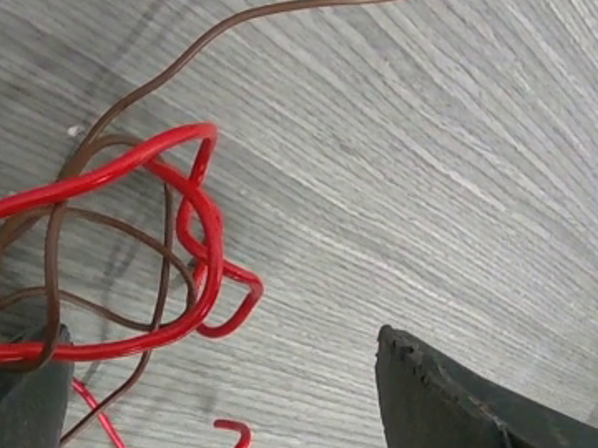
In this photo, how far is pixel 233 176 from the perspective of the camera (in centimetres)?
16.3

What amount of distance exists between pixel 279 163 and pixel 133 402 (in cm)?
7.3

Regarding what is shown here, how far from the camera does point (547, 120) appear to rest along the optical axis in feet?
0.775

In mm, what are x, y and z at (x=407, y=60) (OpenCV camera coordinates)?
(29, -45, 186)

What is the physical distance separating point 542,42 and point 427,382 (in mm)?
148

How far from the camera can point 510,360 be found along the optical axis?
0.281 metres

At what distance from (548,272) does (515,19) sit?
0.112 metres

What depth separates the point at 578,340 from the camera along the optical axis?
313 mm

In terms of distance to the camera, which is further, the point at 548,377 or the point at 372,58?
the point at 548,377

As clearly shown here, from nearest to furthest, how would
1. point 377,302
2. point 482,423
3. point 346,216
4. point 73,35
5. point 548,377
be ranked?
point 482,423
point 73,35
point 346,216
point 377,302
point 548,377

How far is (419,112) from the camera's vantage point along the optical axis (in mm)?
196

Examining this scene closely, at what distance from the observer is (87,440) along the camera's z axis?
0.161 meters

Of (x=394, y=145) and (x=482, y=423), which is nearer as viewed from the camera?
(x=482, y=423)

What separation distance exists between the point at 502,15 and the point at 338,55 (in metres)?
0.063

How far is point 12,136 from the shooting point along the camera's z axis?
126 millimetres

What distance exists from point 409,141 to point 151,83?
0.086m

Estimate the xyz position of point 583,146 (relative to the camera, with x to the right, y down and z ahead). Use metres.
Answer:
(0.106, -0.029, 0.257)

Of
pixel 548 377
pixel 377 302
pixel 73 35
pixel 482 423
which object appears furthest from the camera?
pixel 548 377

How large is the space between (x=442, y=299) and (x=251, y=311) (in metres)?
0.084

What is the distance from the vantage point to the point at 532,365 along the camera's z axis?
0.294m

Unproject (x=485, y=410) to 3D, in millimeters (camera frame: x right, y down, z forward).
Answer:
(27, 27, 94)

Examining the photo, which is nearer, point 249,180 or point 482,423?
point 482,423

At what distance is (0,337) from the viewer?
138 millimetres
